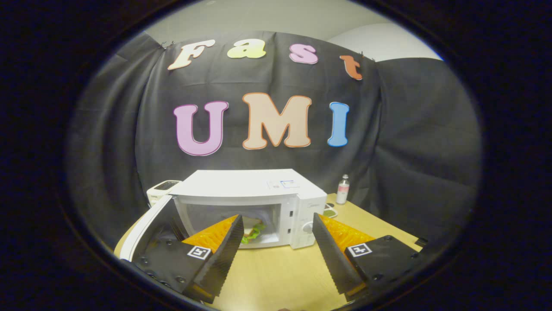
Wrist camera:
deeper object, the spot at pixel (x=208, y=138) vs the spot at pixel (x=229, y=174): The spot at pixel (x=208, y=138).
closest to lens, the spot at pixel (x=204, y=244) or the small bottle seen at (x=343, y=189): The spot at pixel (x=204, y=244).
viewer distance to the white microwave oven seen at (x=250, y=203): 0.325 m.
